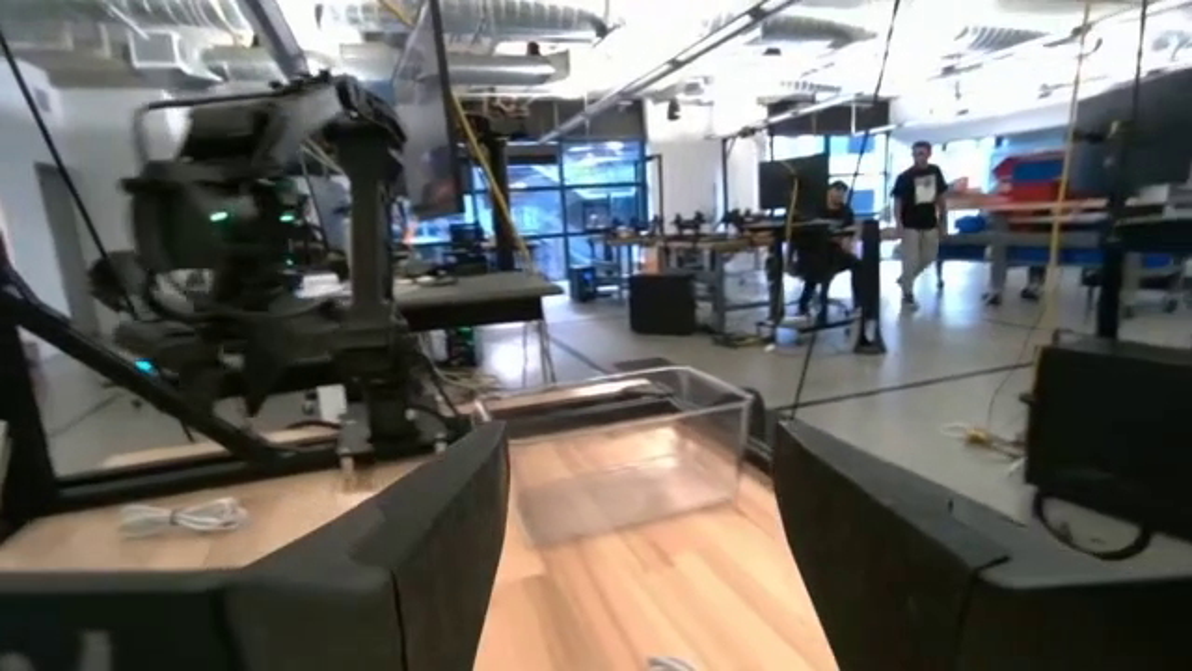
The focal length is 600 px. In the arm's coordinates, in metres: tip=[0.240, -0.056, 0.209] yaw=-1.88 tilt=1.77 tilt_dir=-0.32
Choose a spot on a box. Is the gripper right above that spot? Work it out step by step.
Box: at (585, 481)
Where the gripper would land: below the picture
Error right in the picture ~ -0.024 m
Error up in the picture ~ 0.400 m
Picture right, in the arm's axes = (cos(yaw), sin(yaw)) = (cos(-1.88), sin(-1.88)) = (-0.304, -0.953)
Picture up, in the arm's axes = (-sin(yaw), cos(yaw)) = (0.953, -0.304)
Move = error right * picture right + error up * picture up = -0.024 * (-0.304, -0.953) + 0.400 * (0.953, -0.304) = (0.388, -0.099) m
Target = tip + move = (0.240, -0.056) + (0.388, -0.099) = (0.628, -0.155) m
Distance to move = sqrt(0.388**2 + (-0.099)**2) = 0.400 m
Lined up (within 0.02 m)? 0.400 >= 0.02, so no
